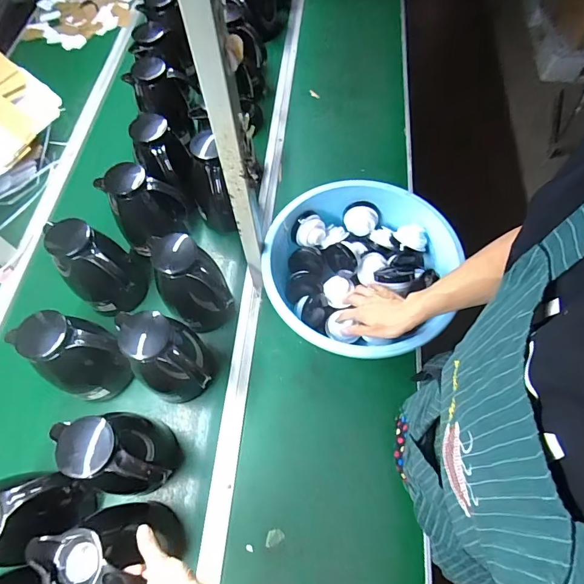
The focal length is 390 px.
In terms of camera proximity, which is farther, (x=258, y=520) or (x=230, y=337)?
(x=230, y=337)

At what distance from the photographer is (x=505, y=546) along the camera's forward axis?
10.82 inches

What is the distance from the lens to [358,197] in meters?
0.832

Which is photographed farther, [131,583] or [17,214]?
[17,214]

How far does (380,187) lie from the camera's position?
0.812 m

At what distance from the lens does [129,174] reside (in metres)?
0.755

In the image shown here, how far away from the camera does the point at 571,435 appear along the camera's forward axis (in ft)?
0.720

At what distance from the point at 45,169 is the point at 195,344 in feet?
2.295

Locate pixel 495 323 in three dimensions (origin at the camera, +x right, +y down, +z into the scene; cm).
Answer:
(18.0, 2.8, 34.7)

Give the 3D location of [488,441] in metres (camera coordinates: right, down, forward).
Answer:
(0.151, 0.115, 0.300)

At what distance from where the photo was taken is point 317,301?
2.663ft

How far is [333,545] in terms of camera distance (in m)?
0.629

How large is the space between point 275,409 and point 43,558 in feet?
1.303

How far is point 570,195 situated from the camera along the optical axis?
76.63 inches

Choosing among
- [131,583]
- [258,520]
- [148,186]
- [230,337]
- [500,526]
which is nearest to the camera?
[500,526]

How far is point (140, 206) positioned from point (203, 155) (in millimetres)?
187

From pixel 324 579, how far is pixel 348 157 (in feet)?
3.869

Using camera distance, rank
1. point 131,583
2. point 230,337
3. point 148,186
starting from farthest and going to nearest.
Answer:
1. point 230,337
2. point 148,186
3. point 131,583

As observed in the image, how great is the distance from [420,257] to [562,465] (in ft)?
2.041

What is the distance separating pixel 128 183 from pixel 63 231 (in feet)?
0.488

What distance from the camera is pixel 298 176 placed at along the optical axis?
4.304 feet

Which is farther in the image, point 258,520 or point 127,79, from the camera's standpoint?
point 127,79

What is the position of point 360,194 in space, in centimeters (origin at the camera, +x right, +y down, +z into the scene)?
(14.4, -20.6, 82.8)
